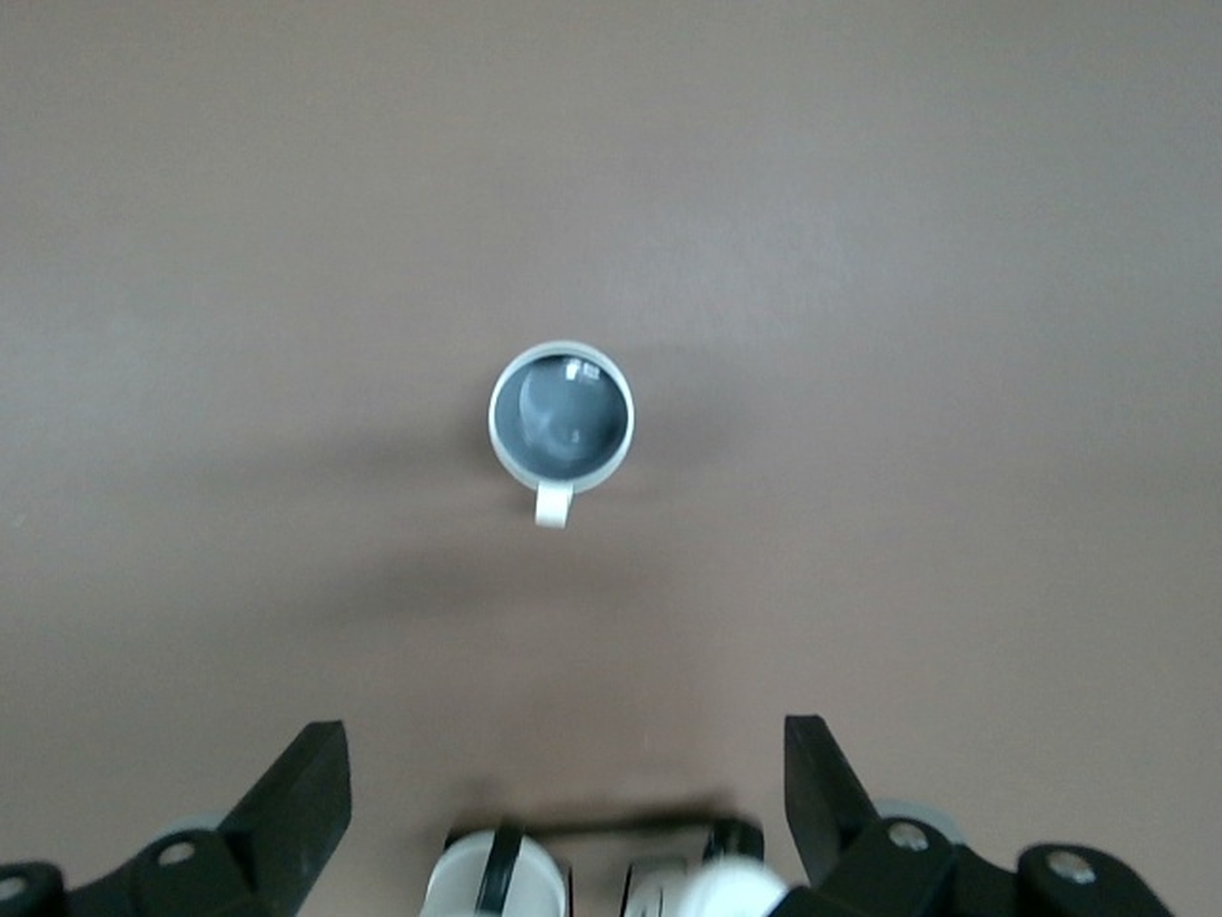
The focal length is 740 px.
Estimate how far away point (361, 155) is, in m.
0.491
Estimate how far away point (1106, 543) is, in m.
0.527
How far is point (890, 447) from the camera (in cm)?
51.8
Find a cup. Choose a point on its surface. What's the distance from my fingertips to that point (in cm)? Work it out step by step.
Where the fingertips would meet: at (567, 730), depth ≈ 16.4 cm
Cup: at (562, 415), depth ≈ 48.8 cm
Forward = object depth − fingertip depth = 48.8 − 16.4 = 32.4 cm
Right of the fingertips ≈ -2.4 cm
Down from the fingertips ≈ -9.0 cm
Total distance = √(forward² + right² + down²) = √(32.4² + (-2.4)² + (-9.0)²) = 33.7 cm
